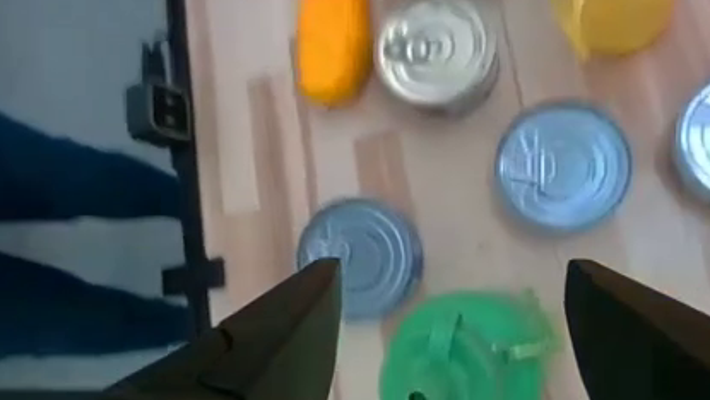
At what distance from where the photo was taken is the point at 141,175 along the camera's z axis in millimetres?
1054

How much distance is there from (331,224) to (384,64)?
0.397 ft

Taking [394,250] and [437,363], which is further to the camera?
[394,250]

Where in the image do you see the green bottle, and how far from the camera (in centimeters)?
(455, 366), 20.3 centimeters

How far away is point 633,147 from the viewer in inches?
14.25

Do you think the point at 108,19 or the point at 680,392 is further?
the point at 108,19

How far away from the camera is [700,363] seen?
0.06 meters

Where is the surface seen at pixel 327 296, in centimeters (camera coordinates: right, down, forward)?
(-0.4, 1.6, 9.3)

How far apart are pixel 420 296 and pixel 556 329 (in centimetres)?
9.7

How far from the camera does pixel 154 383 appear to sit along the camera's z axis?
6.3cm

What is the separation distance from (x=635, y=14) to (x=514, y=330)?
0.682ft

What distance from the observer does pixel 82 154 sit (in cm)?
91.2

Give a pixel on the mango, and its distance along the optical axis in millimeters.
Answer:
[334,33], 411 millimeters

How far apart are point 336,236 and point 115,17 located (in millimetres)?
1554

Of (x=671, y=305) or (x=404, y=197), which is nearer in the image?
(x=671, y=305)

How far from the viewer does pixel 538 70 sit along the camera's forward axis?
0.39 m

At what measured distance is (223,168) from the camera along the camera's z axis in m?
0.49

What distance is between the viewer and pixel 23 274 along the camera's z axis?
32.11 inches

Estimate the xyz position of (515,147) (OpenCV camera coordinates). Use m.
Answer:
(0.107, -0.035, 0.363)
